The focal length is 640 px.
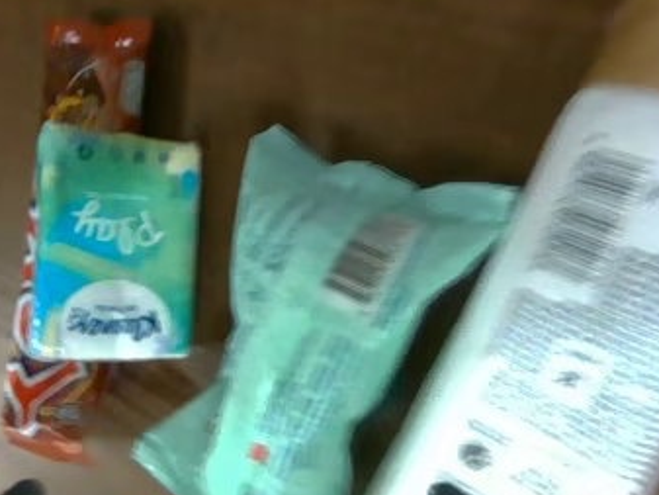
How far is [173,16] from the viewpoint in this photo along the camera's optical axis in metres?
0.24

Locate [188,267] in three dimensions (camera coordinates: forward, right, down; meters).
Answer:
(0.211, -0.048, 0.007)

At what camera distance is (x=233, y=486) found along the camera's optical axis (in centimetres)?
16.7

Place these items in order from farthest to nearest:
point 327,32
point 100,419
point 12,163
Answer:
point 12,163, point 100,419, point 327,32

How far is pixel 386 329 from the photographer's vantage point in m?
0.15

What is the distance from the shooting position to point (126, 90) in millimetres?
225

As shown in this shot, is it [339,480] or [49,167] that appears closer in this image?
[339,480]

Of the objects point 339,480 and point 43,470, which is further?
point 43,470

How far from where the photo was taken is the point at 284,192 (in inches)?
7.09

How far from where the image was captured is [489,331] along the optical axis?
15.3 centimetres

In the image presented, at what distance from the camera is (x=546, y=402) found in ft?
0.47

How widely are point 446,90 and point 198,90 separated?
0.09 m

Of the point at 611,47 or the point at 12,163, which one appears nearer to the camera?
the point at 611,47

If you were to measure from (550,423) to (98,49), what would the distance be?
190mm

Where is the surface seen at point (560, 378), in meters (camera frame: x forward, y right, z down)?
(0.142, 0.048, 0.028)

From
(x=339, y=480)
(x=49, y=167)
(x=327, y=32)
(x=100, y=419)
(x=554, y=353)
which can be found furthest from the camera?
(x=100, y=419)

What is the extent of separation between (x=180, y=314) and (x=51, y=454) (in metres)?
0.08

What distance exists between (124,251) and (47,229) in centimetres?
2.5

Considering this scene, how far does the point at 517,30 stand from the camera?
0.627ft

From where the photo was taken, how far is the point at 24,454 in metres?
0.26

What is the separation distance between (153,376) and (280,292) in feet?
0.31

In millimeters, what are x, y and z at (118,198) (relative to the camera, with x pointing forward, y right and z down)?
(196, -68, -16)

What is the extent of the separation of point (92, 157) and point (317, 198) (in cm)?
7.6
